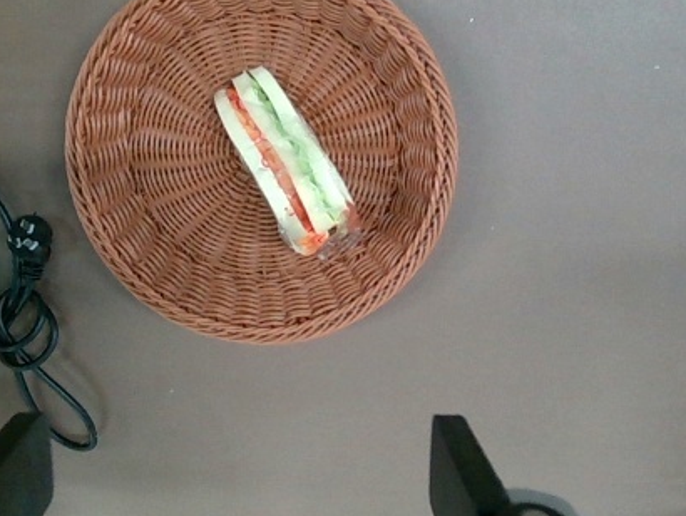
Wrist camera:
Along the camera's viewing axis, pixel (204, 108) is 0.500 meters out.
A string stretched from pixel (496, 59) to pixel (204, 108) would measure 0.232 meters.
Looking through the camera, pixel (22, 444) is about 0.131 meters away.
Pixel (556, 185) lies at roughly 0.544 meters from the camera.
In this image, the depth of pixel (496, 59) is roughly 0.511 meters.
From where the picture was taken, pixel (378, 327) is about 0.578 meters away.
